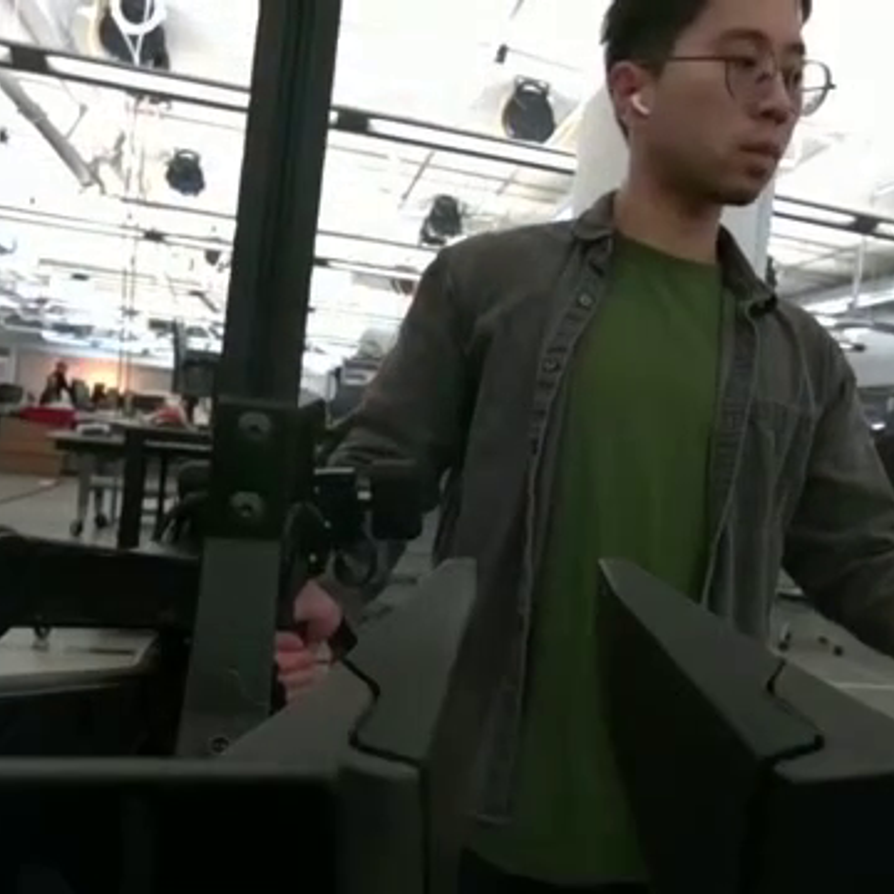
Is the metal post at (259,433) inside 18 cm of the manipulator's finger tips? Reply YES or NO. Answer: YES.
